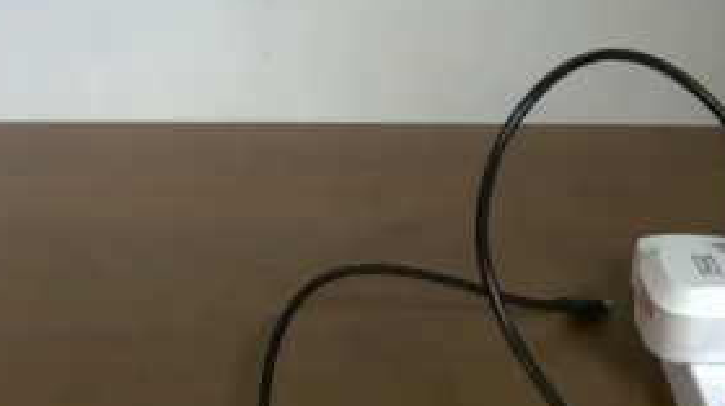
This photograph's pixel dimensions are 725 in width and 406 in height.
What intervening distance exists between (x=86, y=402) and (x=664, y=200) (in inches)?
13.95

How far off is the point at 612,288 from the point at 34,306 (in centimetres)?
29.6

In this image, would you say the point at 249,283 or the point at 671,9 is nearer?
the point at 249,283

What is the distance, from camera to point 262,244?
1.567 feet

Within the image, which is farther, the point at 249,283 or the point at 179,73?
the point at 179,73

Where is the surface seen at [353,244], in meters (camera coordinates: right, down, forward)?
(-0.005, 0.024, 0.476)

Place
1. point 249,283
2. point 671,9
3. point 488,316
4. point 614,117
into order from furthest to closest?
point 614,117 → point 671,9 → point 249,283 → point 488,316

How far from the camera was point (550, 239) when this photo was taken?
47.9 centimetres

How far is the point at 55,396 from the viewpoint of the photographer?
1.203 ft

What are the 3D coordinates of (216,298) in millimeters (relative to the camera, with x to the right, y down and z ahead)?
(-75, 49, 431)

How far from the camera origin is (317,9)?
0.588 m

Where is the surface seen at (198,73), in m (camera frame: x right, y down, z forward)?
(-0.119, -0.093, 0.613)

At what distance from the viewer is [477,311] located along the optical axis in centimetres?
41.8

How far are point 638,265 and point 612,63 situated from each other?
0.908 ft

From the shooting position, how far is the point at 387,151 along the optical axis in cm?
58.4

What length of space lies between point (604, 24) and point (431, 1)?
0.400ft

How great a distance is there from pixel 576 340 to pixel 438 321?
0.066 m

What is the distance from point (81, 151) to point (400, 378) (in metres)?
0.325

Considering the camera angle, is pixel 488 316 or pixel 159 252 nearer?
pixel 488 316

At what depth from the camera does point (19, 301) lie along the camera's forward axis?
0.432 meters

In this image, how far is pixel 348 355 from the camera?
0.389 meters

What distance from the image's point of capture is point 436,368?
380 mm

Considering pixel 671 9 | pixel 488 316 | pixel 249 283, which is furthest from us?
pixel 671 9
